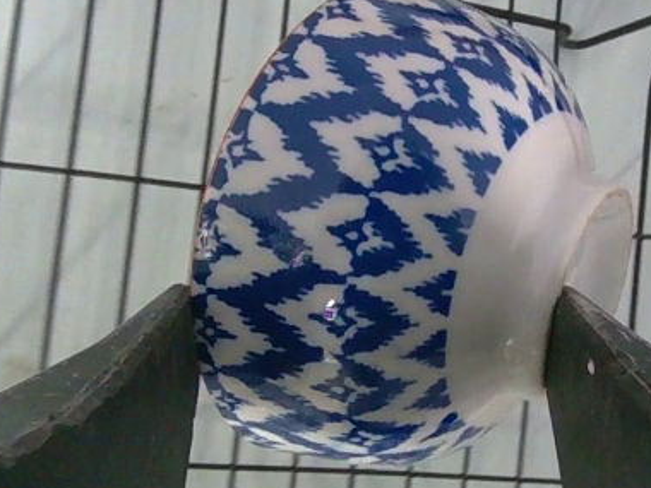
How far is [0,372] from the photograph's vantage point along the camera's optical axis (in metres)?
0.311

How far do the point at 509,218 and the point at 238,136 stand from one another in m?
0.051

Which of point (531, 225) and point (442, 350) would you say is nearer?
point (442, 350)

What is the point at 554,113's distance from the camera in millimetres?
145

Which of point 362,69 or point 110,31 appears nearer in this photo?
point 362,69

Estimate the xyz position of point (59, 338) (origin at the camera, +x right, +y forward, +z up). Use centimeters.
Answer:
(-10.8, 31.1, -3.8)

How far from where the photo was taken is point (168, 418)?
11.9 cm

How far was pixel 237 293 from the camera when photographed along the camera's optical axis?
131 millimetres

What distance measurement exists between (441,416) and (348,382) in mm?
46

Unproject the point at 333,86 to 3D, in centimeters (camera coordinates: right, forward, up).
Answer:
(0.2, 13.2, 2.8)

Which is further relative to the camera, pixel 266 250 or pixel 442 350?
pixel 266 250

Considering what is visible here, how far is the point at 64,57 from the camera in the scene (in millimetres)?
316

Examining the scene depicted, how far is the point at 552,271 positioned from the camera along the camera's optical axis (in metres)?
0.135

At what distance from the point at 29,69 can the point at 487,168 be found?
24.7cm

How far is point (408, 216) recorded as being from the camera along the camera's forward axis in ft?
0.411

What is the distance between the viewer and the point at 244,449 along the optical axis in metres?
0.074

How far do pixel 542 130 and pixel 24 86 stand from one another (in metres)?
0.246

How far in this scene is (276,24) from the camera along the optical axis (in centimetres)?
32.5

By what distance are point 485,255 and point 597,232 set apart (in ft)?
0.105

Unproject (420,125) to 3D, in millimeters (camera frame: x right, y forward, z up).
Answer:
(17, 128, 21)

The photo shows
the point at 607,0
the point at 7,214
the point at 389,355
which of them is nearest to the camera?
the point at 389,355

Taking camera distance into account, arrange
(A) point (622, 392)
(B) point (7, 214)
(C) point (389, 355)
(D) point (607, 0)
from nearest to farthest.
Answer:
(A) point (622, 392) < (C) point (389, 355) < (B) point (7, 214) < (D) point (607, 0)

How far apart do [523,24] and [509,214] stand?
0.253 meters
